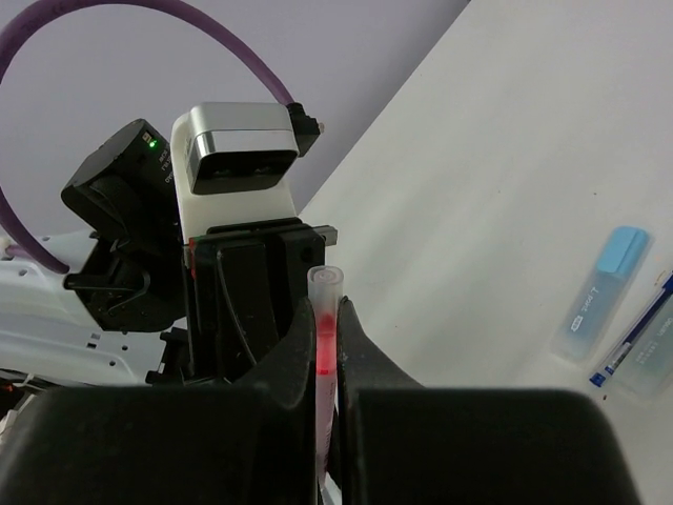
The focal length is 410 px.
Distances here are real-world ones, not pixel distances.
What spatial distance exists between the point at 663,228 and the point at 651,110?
0.133m

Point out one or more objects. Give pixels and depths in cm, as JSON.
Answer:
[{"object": "light blue cap", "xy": [623, 251], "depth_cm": 31.1}, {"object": "blue pen", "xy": [634, 339], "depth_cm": 28.3}]

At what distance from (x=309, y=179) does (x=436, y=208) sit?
0.337 metres

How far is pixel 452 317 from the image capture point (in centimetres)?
40.0

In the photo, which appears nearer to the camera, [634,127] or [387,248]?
[634,127]

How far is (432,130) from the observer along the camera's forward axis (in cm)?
59.1

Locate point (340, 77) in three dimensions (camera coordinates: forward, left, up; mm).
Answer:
(731, -10, 315)

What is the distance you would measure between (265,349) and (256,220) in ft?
0.208

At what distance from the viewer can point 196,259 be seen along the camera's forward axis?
181 millimetres

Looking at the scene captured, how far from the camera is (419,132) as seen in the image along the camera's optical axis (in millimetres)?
613

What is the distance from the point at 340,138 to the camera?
0.773 meters

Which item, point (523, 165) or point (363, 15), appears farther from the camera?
point (363, 15)

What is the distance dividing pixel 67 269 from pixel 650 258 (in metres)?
0.429

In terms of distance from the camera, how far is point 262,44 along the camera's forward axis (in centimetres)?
65.7

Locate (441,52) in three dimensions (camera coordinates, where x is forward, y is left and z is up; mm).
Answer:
(699, -183, 345)

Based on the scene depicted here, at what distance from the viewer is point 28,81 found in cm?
55.3

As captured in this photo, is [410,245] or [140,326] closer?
[140,326]

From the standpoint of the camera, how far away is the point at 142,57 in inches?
23.40
